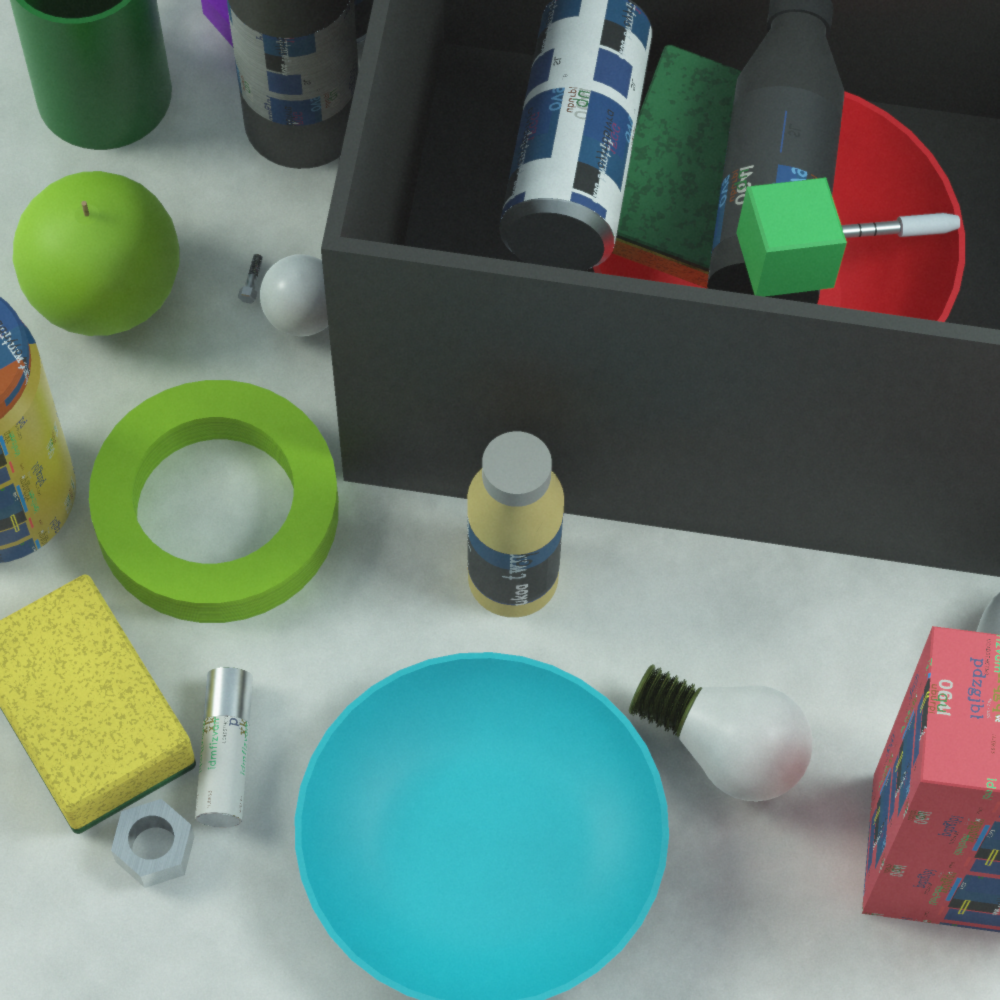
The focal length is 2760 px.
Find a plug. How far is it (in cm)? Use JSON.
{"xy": [905, 226], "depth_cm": 130.3}
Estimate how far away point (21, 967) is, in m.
1.22
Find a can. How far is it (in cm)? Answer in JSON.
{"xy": [576, 133], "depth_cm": 125.1}
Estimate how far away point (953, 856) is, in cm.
114.6
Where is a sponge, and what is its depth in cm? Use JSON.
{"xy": [677, 166], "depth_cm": 129.4}
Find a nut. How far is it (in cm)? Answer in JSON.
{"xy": [145, 821], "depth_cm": 123.8}
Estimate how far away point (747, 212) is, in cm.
119.4
